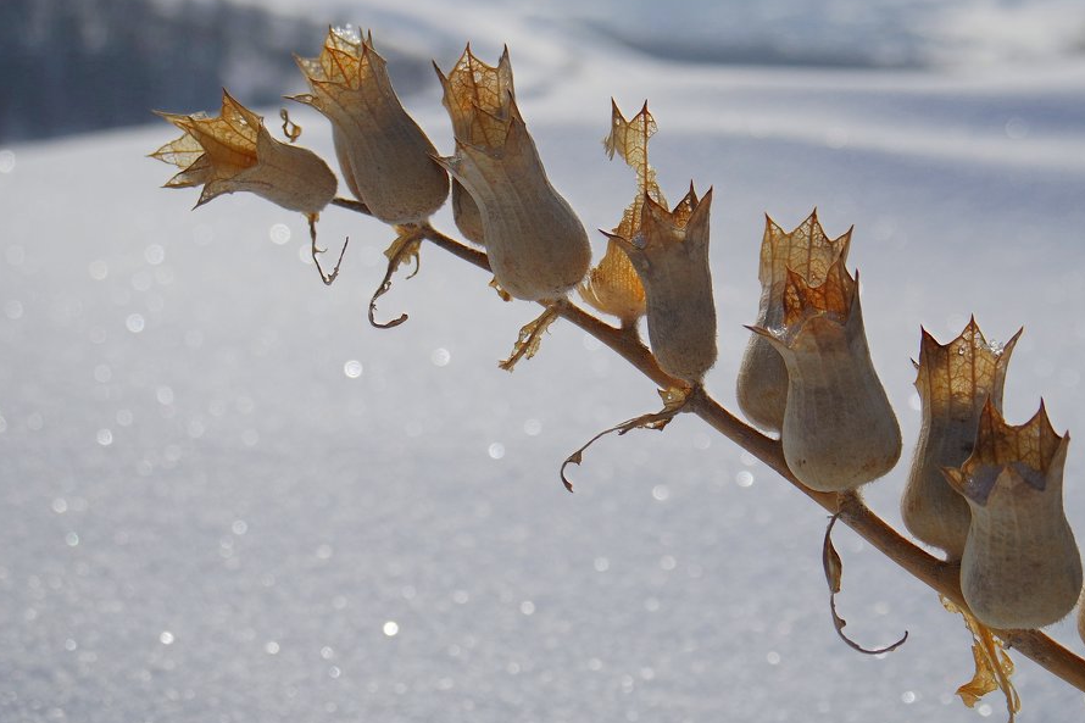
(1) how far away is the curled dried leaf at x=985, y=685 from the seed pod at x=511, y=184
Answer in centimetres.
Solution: about 7.0 centimetres
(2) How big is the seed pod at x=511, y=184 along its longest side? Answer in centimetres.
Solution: about 2.5 centimetres
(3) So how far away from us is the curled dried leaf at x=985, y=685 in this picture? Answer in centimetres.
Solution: about 19.3 centimetres
